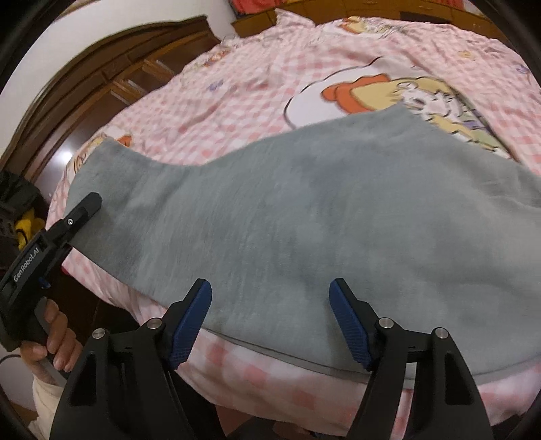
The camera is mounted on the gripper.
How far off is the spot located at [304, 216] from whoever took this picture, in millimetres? 151
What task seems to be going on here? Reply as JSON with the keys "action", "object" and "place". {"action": "spreading or folding", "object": "grey cloth", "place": "bed"}
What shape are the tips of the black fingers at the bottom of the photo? The fingertips are narrow and rounded.
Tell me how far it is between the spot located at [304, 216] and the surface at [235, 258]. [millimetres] 64
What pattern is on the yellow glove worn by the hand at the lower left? No glove; the hand is bare.
